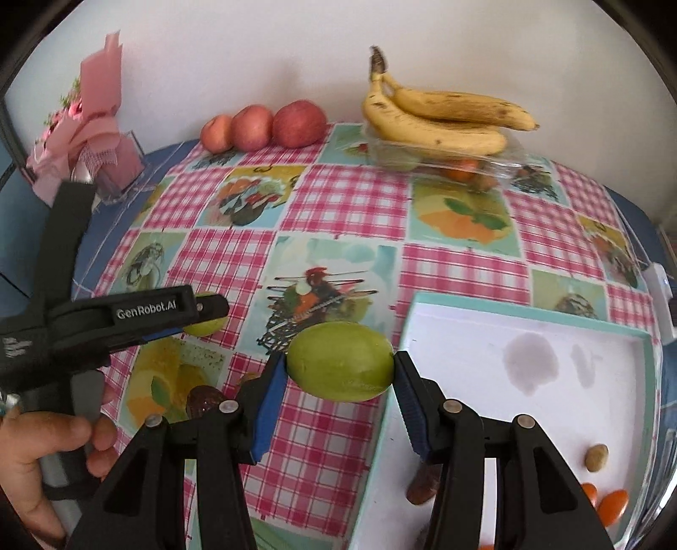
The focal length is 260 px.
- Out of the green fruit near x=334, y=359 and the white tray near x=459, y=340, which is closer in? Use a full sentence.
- Between the green fruit near x=334, y=359 and the white tray near x=459, y=340, the one more in the foreground is the green fruit.
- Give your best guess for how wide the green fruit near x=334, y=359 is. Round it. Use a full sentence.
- The width of the green fruit near x=334, y=359 is 5 centimeters.
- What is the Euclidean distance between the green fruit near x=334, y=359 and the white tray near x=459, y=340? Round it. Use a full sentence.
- The straight-line distance between the green fruit near x=334, y=359 and the white tray near x=459, y=340 is 12 centimeters.
